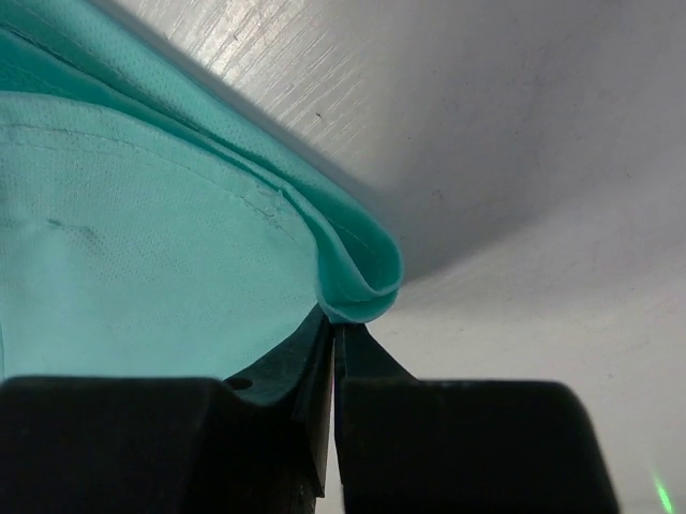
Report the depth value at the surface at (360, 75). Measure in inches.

3.7

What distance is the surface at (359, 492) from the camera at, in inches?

1.1

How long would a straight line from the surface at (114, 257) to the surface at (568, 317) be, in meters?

0.156

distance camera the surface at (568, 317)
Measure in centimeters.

14.1

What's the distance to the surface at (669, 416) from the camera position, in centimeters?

17.4

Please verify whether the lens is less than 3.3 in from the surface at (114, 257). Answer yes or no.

no

